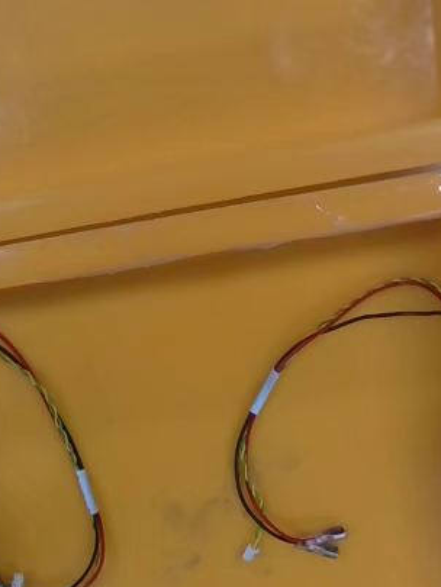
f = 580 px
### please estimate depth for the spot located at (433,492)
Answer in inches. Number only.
11.5

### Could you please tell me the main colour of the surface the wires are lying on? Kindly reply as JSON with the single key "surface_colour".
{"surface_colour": "yellow-orange"}

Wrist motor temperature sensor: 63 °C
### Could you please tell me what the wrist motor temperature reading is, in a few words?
63 °C

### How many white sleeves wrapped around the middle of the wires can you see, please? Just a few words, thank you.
Two white sleeves.

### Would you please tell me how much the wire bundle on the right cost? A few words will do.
Can't tell from the photo.

